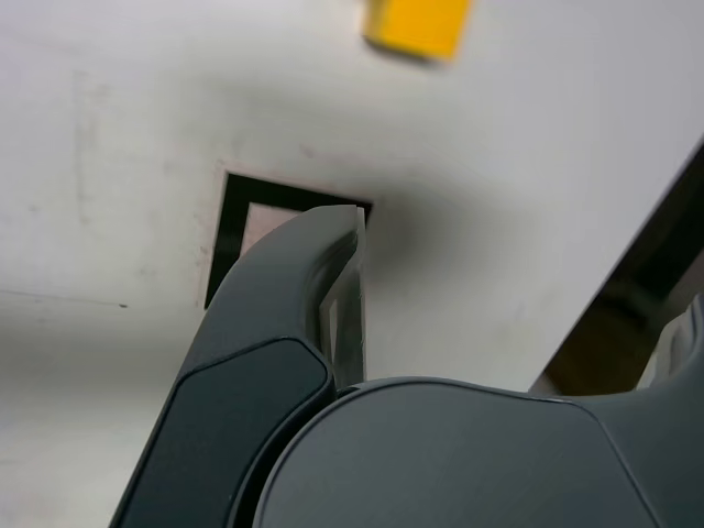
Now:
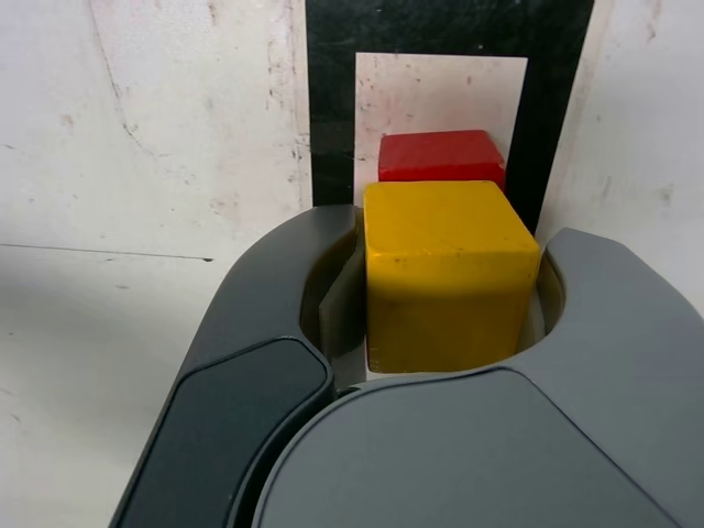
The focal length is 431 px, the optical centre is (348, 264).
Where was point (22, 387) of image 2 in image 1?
out of view
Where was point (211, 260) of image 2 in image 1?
[126, 306]
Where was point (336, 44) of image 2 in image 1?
[239, 197]
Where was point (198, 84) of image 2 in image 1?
[145, 202]
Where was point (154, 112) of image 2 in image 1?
[108, 213]
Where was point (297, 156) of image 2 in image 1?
[204, 252]
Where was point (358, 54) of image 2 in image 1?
[250, 203]
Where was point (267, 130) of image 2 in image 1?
[187, 234]
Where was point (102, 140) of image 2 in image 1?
[60, 223]
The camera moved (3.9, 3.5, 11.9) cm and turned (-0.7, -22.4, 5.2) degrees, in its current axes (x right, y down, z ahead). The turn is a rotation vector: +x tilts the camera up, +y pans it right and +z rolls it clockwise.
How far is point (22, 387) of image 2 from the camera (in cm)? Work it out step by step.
In image 1: out of view, so can't triangulate
Depth by eye ≈ 27.0 cm
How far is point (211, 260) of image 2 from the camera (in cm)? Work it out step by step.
In image 1: (126, 306)
Lens distortion: small
Corrected for the turn = (126, 306) rotated by (0.7, 22.4, -5.2) degrees = (315, 307)
Shift in x = 315 − 211 = 104 px
Pixels from centre = 315 − 348 = -33 px
Depth = (focal length × move right − pixels from centre × move ahead) / shift = (431 × 3.9 − (-33) × 11.9) / 104 = (1680.9 − (-392.7)) / 104 = 2073.6 / 104 = 19.9 cm
